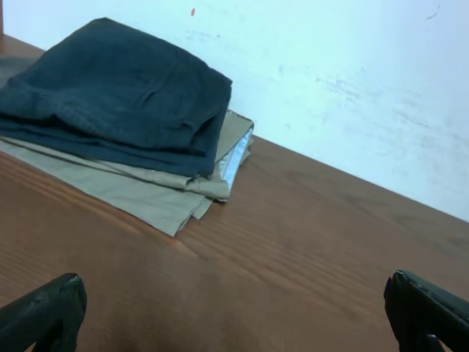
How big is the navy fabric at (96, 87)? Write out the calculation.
True span ≈ 25.2 cm
Edges: (27, 69), (222, 121)
Span in the image = √((222 - 27)² + (121 - 69)²) = 202 px
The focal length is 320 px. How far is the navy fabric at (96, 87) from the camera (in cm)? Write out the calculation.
Depth = focal length × true span / span in the image = 320 × 25.2 / 202 = 39.9 cm
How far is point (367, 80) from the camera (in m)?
0.532
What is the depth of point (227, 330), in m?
0.270
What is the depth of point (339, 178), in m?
0.587
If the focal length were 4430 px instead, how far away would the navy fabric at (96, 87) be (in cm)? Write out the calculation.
Depth = focal length × true span / span in the image = 4430 × 25.2 / 202 = 552.7 cm
